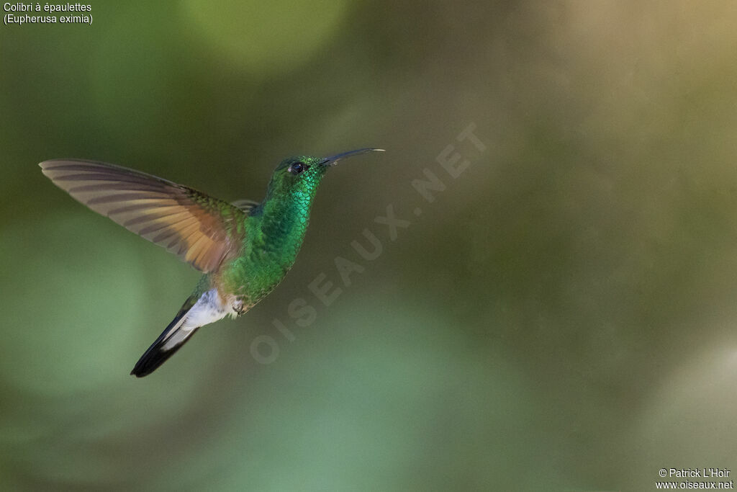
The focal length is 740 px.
- the point at x=226, y=72 or the hummingbird at x=206, y=234 farther away: The point at x=226, y=72.
- range to the point at x=157, y=131: 0.296 metres.
- the point at x=37, y=118 depth value: 0.288 metres.
- Euclidean distance the hummingbird at x=206, y=234 to the point at x=206, y=17: 0.116 metres.
